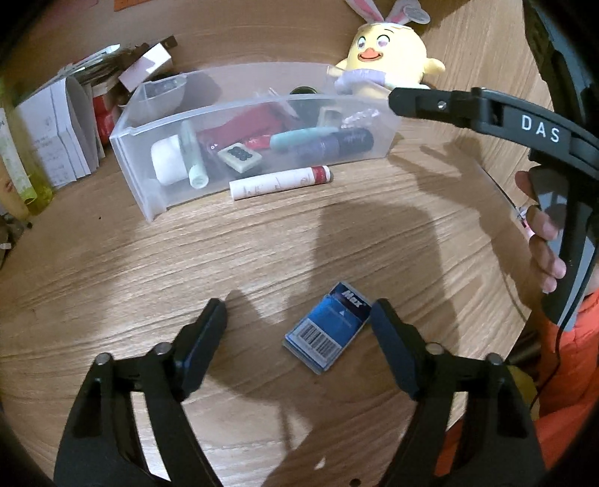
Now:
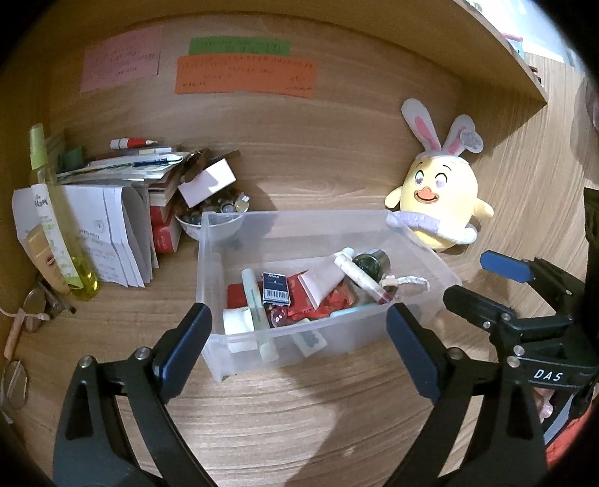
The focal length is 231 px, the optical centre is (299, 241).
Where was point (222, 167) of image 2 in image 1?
[158, 50]
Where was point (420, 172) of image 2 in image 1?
[362, 38]
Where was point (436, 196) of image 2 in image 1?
[380, 53]
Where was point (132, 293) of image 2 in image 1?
[80, 183]
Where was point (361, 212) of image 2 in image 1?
[298, 64]
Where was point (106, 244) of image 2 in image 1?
[54, 139]
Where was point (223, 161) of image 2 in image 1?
[159, 45]
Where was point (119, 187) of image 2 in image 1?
[63, 78]
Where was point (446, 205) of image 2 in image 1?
[391, 61]
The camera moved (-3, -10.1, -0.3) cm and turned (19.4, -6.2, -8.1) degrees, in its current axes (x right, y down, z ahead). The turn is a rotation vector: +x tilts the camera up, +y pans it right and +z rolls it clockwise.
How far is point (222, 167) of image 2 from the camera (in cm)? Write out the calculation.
Match in image 1: (158, 50)
Lens distortion: too large to triangulate
Depth by eye: about 27.2 cm
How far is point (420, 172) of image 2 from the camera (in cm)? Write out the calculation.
Match in image 1: (362, 38)
Lens distortion: too large to triangulate
Depth by eye: about 35.0 cm
